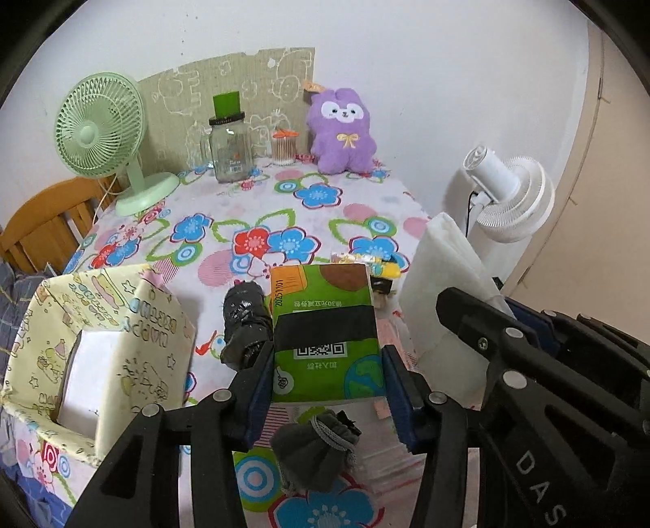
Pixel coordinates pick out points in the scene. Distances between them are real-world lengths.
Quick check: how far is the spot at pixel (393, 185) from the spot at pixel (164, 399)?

49.8 cm

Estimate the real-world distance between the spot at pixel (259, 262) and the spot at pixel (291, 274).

18.5 cm

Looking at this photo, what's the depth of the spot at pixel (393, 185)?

46.3 cm

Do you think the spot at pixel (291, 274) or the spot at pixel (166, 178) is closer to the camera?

The spot at pixel (291, 274)

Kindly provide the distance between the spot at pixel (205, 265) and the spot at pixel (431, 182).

69.4 cm

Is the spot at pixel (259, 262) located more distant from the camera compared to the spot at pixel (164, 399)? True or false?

True

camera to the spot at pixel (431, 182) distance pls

69.4 cm

